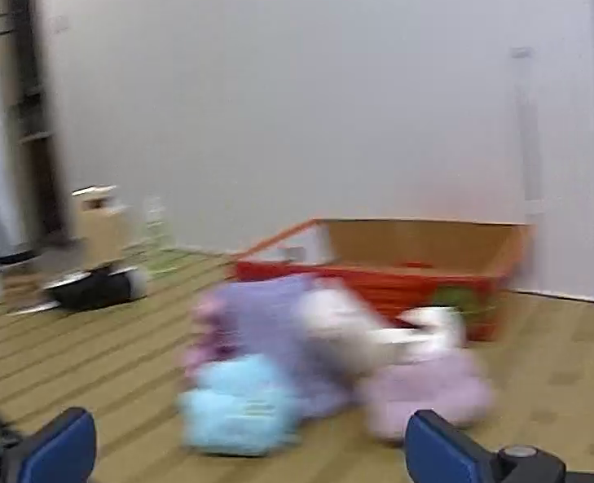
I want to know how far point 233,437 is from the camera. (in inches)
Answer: 17.4in from the camera.
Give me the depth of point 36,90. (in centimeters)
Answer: It's 369.7cm away.
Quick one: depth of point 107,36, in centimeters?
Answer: Estimated at 280.0cm.
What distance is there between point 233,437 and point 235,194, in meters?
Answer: Straight line: 2.102m.
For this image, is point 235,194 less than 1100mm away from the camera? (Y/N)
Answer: N
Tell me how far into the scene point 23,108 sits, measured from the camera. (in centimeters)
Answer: Approximately 388.0cm.
